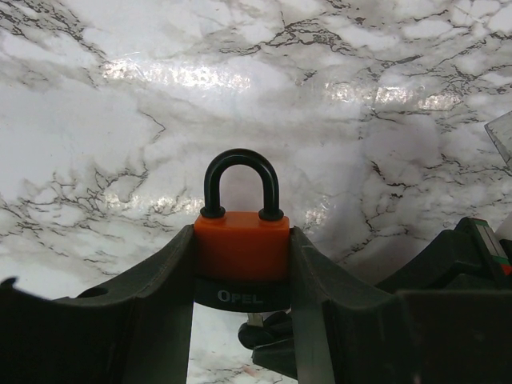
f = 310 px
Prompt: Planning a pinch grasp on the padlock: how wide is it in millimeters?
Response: 40 mm.

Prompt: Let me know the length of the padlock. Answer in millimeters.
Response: 69 mm.

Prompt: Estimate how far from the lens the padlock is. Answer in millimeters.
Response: 132 mm.

